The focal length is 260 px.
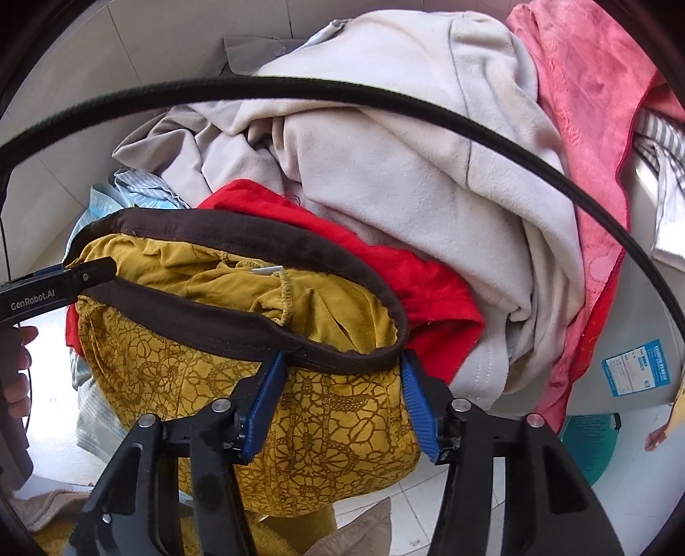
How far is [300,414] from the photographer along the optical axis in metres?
0.100

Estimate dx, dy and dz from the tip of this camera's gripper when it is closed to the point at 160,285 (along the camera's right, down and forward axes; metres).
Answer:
(-0.116, -0.037, 0.011)

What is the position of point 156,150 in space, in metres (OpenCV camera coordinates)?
(-0.171, -0.127, 0.176)

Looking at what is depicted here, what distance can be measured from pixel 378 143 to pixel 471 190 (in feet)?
0.161

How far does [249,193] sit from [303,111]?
0.057 meters

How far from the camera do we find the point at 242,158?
0.155 m

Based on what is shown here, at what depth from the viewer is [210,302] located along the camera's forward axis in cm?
12.1

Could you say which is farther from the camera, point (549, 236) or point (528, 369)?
point (528, 369)

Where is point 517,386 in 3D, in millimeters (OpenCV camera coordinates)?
(151, 86, 178)

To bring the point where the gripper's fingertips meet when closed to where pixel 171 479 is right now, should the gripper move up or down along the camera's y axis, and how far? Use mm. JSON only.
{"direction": "down", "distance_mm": 21}

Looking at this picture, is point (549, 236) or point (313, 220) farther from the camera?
point (313, 220)

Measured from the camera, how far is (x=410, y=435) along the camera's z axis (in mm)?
96

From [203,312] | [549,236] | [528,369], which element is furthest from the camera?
[528,369]

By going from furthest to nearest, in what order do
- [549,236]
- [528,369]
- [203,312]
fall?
[528,369]
[203,312]
[549,236]

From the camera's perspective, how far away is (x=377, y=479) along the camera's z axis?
9.5 centimetres

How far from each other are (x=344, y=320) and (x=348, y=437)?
0.051m

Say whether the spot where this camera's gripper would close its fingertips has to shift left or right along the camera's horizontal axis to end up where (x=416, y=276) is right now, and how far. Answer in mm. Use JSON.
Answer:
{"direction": "right", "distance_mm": 33}

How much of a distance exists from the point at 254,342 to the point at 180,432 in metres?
0.056

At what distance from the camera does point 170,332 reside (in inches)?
4.73

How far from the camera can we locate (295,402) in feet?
0.340

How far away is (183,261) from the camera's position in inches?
5.31

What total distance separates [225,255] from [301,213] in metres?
0.047

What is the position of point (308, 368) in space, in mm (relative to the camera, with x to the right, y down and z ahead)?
(-14, 35, 110)

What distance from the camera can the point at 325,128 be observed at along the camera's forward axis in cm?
12.2

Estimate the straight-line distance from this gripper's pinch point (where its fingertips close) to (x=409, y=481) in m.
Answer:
0.833

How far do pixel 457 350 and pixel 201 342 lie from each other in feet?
0.427
